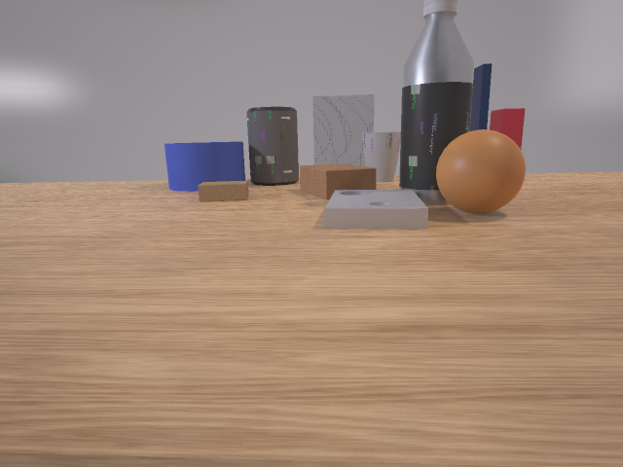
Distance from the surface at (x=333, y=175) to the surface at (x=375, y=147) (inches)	6.5 in
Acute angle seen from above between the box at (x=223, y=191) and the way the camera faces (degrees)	86 degrees
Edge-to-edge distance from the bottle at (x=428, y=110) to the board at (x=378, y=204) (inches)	0.2 in
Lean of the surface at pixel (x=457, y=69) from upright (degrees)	0 degrees
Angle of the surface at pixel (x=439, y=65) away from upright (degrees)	0 degrees
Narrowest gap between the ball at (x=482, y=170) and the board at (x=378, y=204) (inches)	0.7 in
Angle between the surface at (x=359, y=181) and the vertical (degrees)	0 degrees
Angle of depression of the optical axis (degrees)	14 degrees
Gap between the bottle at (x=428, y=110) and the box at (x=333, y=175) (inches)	1.3 in
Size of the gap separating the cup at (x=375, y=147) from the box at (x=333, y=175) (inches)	2.6 in
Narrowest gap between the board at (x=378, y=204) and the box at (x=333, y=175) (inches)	1.5 in
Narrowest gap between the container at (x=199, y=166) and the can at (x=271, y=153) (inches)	0.3 in
